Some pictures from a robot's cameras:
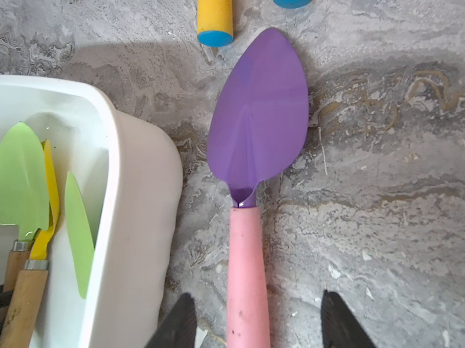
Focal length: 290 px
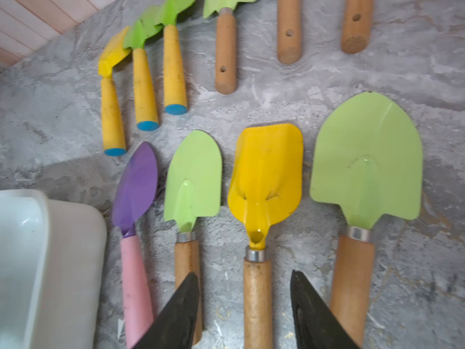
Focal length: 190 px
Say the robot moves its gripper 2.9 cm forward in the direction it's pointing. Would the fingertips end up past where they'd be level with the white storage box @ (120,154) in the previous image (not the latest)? no
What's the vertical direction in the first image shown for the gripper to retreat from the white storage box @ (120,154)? down
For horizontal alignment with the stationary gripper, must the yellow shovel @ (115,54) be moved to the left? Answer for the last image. no
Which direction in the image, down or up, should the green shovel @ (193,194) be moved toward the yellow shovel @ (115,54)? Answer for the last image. up
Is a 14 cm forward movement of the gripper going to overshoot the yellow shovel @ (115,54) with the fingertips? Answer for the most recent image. no
